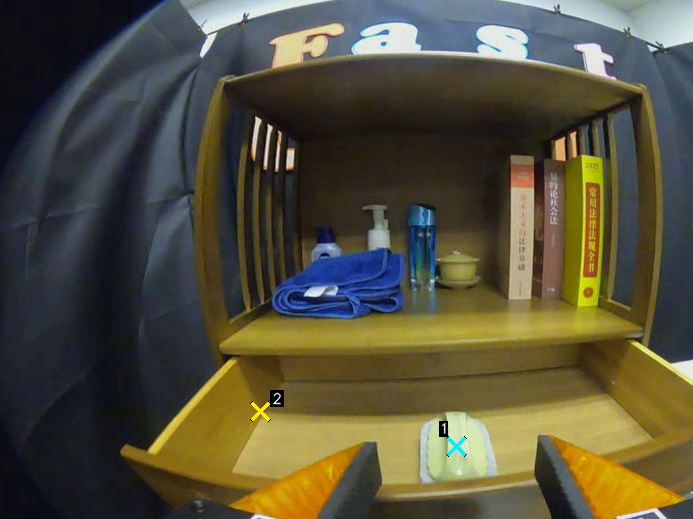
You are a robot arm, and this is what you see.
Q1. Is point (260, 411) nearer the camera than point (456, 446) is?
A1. No

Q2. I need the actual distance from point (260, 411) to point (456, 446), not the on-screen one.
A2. 10.9 inches

